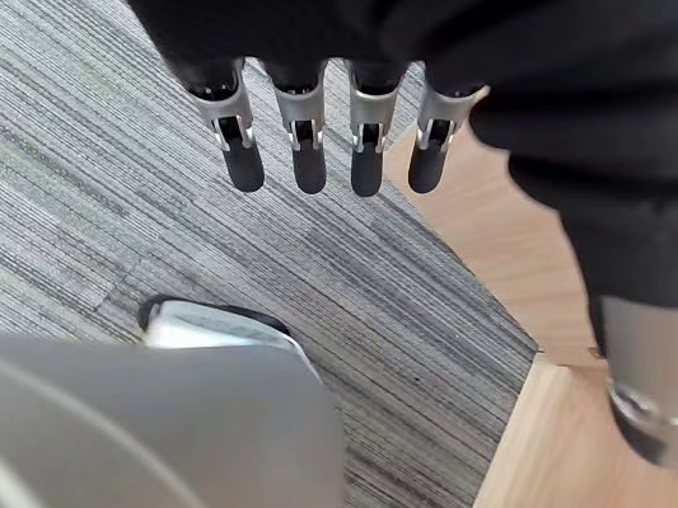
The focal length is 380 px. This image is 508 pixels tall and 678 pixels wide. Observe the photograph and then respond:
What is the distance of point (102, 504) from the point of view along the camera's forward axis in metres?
0.097

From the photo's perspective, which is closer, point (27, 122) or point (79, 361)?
point (79, 361)

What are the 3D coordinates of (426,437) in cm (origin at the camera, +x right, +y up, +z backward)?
(13.3, -27.7, -58.0)

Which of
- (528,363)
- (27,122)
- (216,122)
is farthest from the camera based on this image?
(528,363)

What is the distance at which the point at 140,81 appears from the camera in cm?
56.1

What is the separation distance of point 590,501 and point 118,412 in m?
0.696

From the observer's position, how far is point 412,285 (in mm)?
620

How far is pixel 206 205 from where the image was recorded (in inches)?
21.83

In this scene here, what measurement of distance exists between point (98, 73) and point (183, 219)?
233mm

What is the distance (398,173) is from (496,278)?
8.35 inches

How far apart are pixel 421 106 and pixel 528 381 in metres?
0.646

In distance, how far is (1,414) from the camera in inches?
3.71

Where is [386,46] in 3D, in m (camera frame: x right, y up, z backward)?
(0.008, 0.033, -0.061)

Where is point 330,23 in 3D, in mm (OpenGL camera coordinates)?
(-1, 37, -62)

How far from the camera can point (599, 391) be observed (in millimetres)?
592

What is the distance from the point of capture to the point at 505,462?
1.899 feet

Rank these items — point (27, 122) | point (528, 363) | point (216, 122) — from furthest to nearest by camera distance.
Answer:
point (528, 363)
point (27, 122)
point (216, 122)

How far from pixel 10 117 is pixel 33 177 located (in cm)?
8.4

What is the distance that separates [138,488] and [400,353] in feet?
1.691

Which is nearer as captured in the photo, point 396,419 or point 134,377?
point 134,377

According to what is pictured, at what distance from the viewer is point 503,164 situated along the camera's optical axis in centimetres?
41.1

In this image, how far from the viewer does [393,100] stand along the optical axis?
5.40 inches
